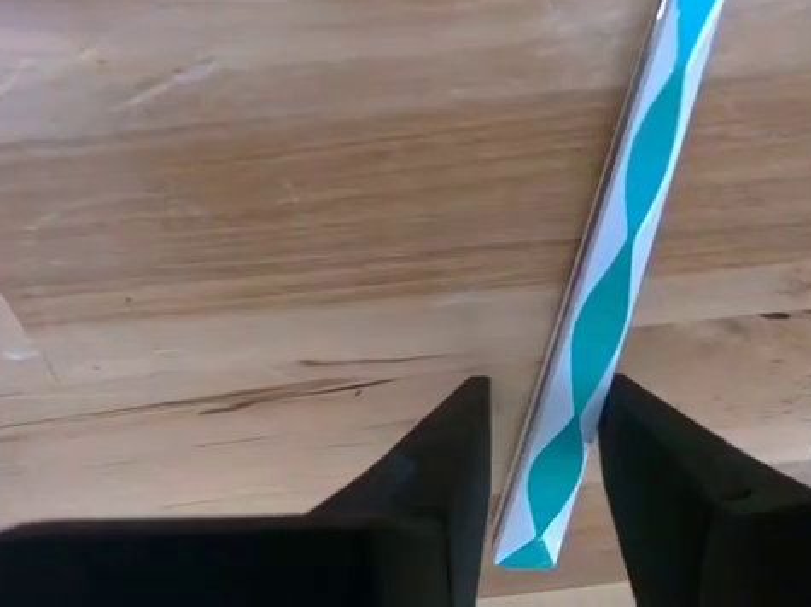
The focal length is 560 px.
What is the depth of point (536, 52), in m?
0.072
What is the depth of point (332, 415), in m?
0.102
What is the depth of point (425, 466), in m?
0.068
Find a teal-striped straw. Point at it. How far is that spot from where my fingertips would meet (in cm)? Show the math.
Where the fingertips would meet: pixel (541, 395), depth: about 10.9 cm
Teal-striped straw: pixel (605, 300), depth: about 9.1 cm
Forward = object depth - fingertip depth = 9.1 - 10.9 = -1.8 cm
Right of the fingertips: about 0.9 cm
Down from the fingertips: about -1.8 cm
Straight-line distance = sqrt(forward^2 + right^2 + down^2) = sqrt((-1.8)^2 + 0.9^2 + (-1.8)^2) = 2.7 cm
